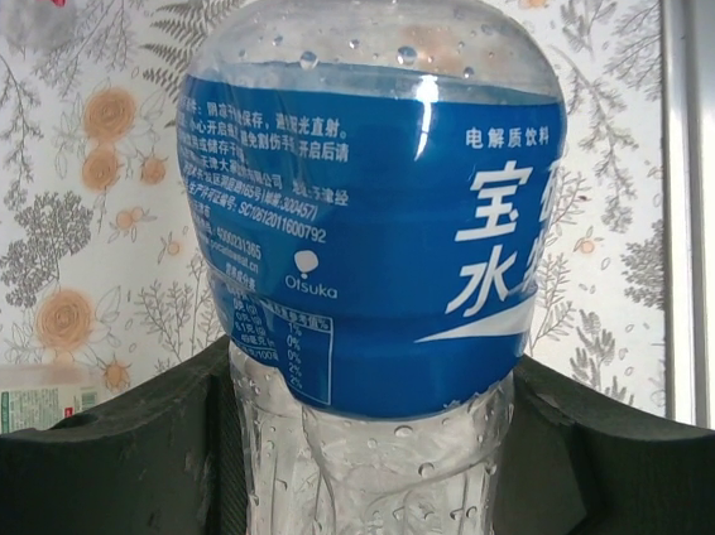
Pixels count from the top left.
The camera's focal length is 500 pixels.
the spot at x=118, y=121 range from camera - 35 cm.
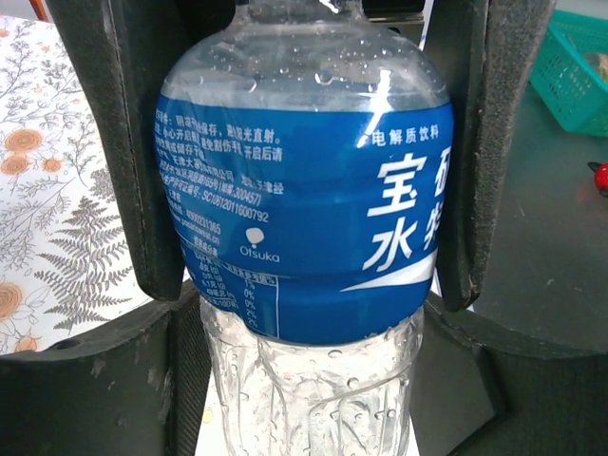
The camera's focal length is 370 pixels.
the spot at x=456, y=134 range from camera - 7 cm.
